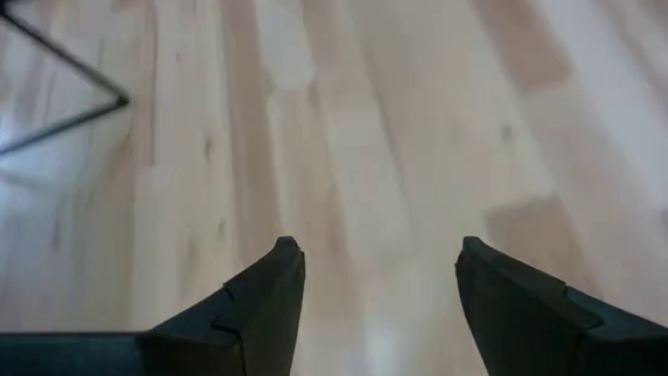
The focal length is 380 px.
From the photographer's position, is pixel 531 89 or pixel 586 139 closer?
pixel 586 139

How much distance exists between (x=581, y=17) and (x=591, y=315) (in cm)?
28.1

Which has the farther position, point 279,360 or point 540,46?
point 540,46

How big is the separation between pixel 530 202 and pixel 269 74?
229 millimetres

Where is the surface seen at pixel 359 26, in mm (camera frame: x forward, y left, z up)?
(320, -22, 136)

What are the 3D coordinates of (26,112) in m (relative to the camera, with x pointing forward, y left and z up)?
(0.412, 0.329, 0.081)

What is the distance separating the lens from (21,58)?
1.485 ft

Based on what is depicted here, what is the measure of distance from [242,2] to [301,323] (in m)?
0.306

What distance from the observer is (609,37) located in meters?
0.252

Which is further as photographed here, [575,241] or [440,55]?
[440,55]

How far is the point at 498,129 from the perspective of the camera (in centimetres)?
25.2

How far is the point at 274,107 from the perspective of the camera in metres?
0.315

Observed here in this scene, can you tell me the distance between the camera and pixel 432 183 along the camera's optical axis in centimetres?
25.2

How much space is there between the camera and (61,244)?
32.9cm

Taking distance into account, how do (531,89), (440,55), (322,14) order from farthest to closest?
(322,14) → (440,55) → (531,89)

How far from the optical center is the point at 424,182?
0.832ft

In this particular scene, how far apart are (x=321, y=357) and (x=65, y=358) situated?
8.48 inches

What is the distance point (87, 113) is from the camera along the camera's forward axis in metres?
0.382

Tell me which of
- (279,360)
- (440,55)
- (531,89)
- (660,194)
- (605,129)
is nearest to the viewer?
(279,360)

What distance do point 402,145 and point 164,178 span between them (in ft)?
0.651

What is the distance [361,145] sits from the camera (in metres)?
0.278

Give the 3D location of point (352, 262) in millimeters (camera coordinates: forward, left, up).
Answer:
(248, -12, -49)

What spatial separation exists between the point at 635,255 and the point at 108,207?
38.1cm
